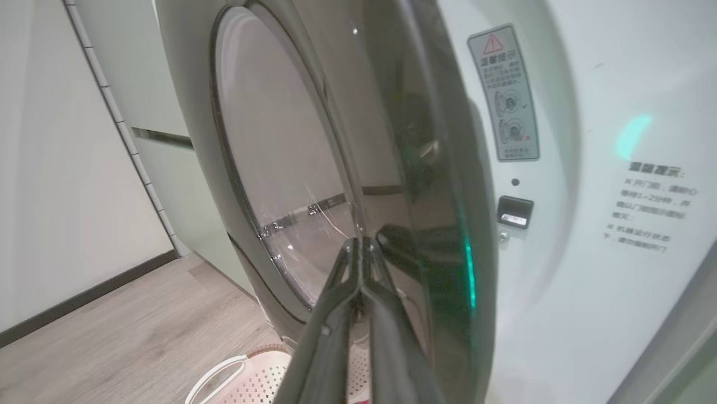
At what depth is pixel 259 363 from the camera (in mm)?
538

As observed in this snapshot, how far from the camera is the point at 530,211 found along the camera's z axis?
0.211 m

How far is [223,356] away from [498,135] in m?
0.790

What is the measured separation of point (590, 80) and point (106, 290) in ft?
4.513

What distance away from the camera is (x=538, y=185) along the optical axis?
199 mm

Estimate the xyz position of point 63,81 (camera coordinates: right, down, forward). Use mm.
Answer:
(-887, -432, 762)

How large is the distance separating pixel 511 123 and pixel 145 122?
881mm

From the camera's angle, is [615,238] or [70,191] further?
[70,191]

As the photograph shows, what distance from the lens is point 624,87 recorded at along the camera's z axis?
0.138 metres

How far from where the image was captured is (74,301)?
35.57 inches

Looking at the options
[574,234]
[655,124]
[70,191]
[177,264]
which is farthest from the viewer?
[177,264]

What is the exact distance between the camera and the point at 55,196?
815 mm

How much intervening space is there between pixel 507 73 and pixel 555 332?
20.6 centimetres

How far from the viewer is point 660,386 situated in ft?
0.663

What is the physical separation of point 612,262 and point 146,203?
4.252 ft

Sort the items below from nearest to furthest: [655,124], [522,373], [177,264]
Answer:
[655,124]
[522,373]
[177,264]

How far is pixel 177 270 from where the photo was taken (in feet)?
3.440

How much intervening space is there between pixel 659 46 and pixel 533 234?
13.2 cm

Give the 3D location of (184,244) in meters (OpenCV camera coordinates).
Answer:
(-0.746, 0.082, 1.153)

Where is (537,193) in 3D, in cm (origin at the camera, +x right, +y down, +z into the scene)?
(13.2, -2.3, 20.2)

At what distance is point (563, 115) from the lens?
16.4 centimetres

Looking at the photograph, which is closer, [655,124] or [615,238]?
[655,124]

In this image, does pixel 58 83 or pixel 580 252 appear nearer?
pixel 580 252
